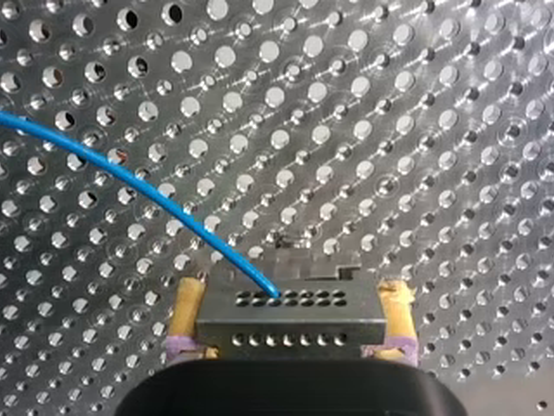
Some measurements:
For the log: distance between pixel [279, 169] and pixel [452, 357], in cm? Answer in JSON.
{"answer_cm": 15.6}
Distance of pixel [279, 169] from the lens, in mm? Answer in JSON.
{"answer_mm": 261}
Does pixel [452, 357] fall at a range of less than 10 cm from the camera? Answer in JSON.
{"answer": false}
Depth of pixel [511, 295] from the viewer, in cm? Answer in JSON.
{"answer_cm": 28.9}
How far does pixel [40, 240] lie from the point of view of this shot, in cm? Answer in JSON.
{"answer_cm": 27.6}
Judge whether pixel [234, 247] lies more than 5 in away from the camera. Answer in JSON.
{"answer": true}
